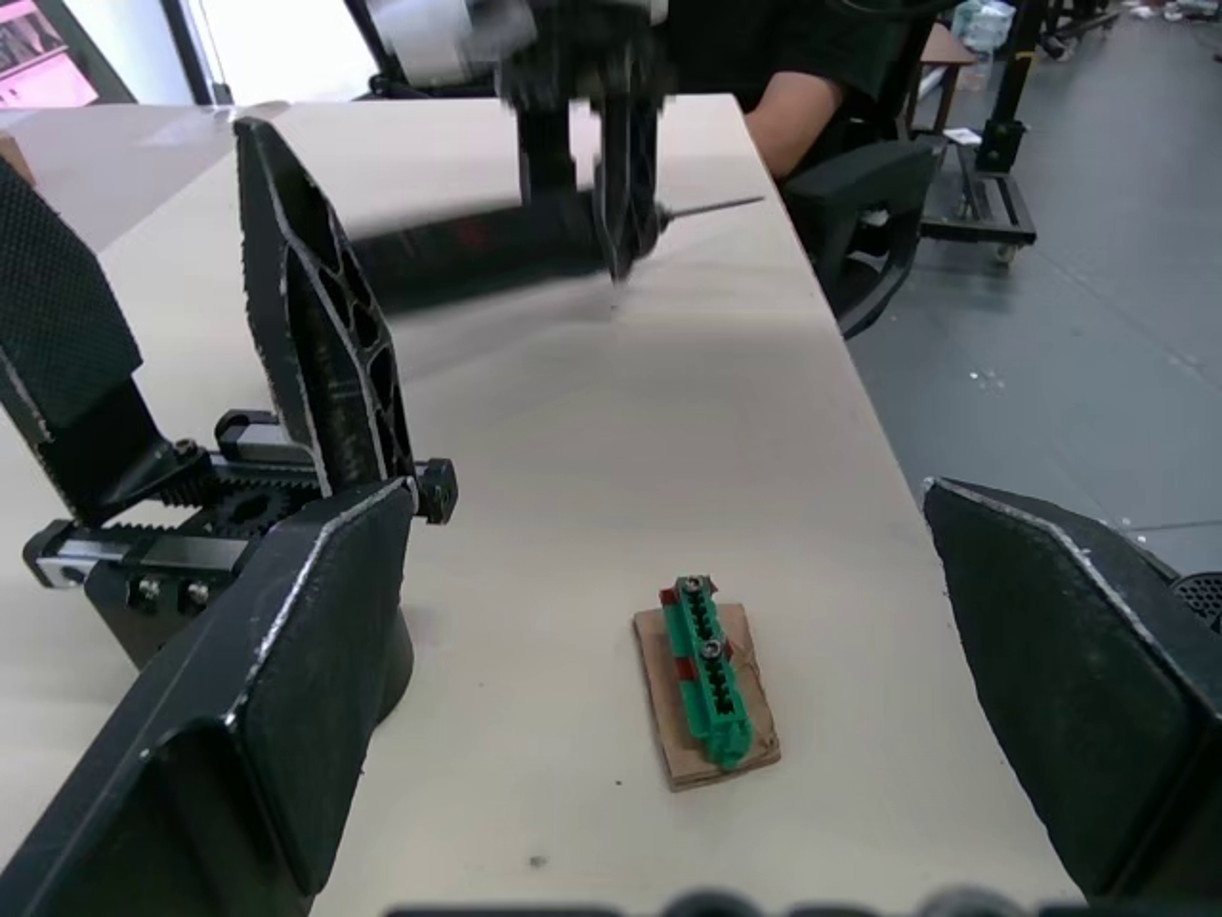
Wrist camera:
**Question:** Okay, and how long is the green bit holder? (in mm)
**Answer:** Around 49 millimeters, longest side.

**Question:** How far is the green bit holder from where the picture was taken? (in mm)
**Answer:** Looks like 167 millimeters.

